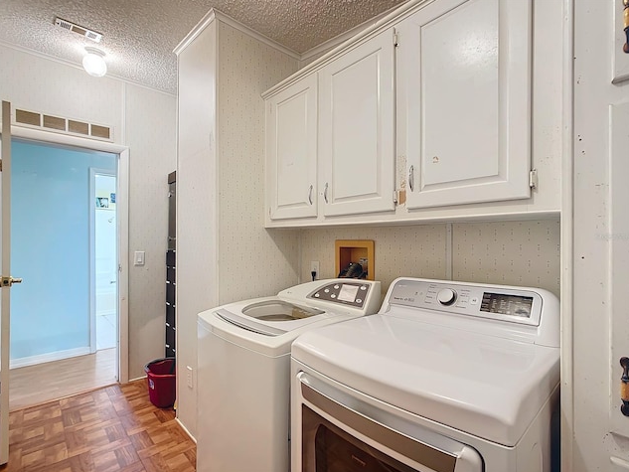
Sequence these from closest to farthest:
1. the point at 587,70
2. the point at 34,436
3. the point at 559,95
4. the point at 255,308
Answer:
1. the point at 587,70
2. the point at 559,95
3. the point at 255,308
4. the point at 34,436

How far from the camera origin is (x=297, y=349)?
1.02m

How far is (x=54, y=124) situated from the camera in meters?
2.38

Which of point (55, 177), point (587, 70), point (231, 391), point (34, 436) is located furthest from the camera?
point (55, 177)

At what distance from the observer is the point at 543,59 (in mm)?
869

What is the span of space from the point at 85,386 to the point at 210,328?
2.15 metres

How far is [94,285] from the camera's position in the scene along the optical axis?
3.61m

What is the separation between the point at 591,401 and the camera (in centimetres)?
68

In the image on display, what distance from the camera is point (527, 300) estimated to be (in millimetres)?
1022

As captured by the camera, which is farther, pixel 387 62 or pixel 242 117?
pixel 242 117

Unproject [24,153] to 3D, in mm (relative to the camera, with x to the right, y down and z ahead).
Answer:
(-2962, -842, 3180)

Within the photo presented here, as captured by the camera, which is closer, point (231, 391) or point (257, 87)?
point (231, 391)

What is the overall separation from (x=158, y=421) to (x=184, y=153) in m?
1.85

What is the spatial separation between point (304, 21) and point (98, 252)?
16.3ft

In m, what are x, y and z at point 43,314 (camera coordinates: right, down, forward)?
(-2.89, 0.84, 3.31)

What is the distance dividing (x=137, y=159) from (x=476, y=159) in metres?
2.81

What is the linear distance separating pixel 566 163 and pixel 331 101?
1.07 m

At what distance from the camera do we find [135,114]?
109 inches

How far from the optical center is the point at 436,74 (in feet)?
3.62

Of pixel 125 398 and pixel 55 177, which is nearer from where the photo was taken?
pixel 125 398

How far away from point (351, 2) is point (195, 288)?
6.07 ft

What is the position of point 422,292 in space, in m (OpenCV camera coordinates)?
(0.45, 0.23, 1.28)

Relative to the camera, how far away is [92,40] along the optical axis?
210 centimetres
